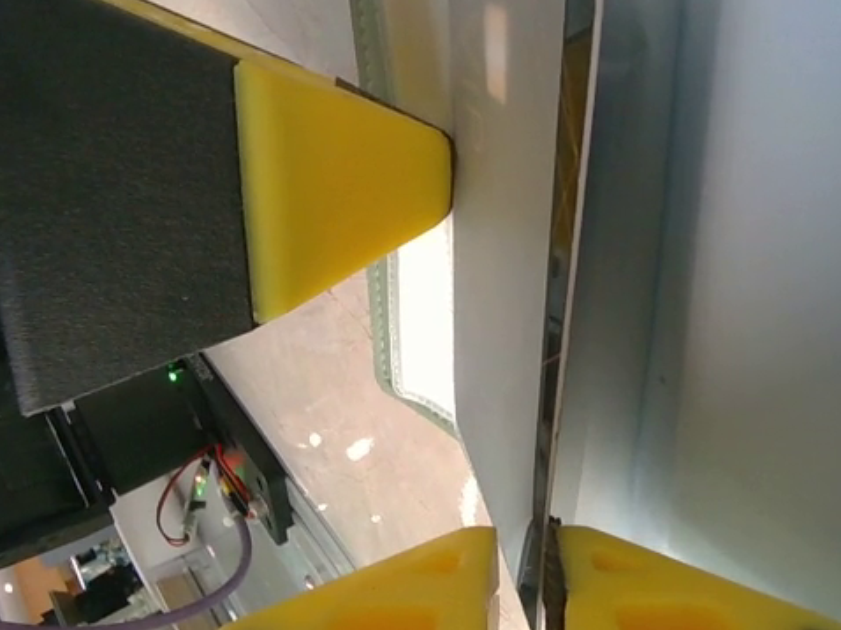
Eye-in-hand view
Work out how far left or right the silver VIP card at (507,229) is from the claw. Left 0.2 cm.
Along the gripper's pointing direction, would the silver VIP card at (507,229) lie beyond a 5 cm advance? Answer yes or no. No.
